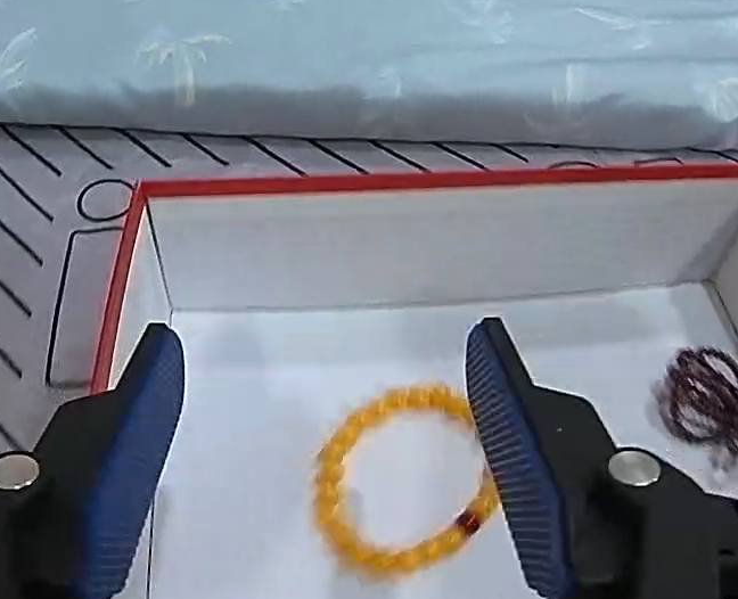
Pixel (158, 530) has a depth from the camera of 20.1 centimeters.
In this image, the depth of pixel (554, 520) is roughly 8.0 centimeters.
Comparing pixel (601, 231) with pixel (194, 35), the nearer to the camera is pixel (601, 231).
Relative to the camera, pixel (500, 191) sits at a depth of 21.9 centimeters.
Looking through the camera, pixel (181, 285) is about 23.9 centimeters away.
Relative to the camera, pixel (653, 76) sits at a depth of 30.8 centimeters.
